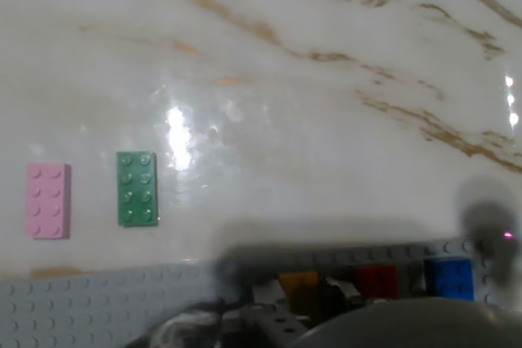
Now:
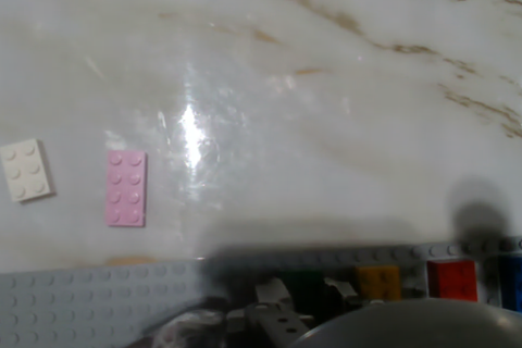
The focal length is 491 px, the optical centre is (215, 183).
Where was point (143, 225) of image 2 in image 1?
[64, 237]
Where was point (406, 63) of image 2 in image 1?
[324, 71]
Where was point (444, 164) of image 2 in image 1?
[363, 169]
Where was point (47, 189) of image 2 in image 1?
out of view
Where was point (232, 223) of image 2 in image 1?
[155, 232]
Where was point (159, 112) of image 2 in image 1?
[81, 124]
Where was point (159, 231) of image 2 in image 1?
[83, 242]
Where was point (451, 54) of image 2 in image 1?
[369, 61]
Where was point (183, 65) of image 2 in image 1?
[104, 77]
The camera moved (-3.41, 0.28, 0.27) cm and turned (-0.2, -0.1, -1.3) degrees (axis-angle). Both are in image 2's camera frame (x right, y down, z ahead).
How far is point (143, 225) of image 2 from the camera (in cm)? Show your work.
Same point in image 1: (64, 237)
Lens distortion: small
With the camera's turn undone = (64, 237) rotated by (0.2, 0.1, 1.3) degrees = (64, 232)
Disparity in x = 64 - 143 = -79 px
Pixels from centre = 64 - 215 = -151 px
Depth = (focal length · move right - pixels from centre · move ahead) / disparity = (491 · (-3.41) - (-151) · 0.27) / (-79) = (-1674.31 - (-40.77)) / (-79) = -1633.54 / (-79) = 20.7 cm
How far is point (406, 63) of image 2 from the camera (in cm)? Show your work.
Same point in image 1: (324, 71)
Lens distortion: small
With the camera's turn undone = (324, 71) rotated by (0.2, 0.1, 1.3) degrees = (328, 72)
Disparity in x = 328 - 406 = -78 px
Pixels from centre = 328 - 215 = 113 px
Depth = (focal length · move right - pixels from centre · move ahead) / disparity = (491 · (-3.41) - 113 · 0.27) / (-78) = (-1674.31 - 30.51) / (-78) = -1704.82 / (-78) = 21.9 cm
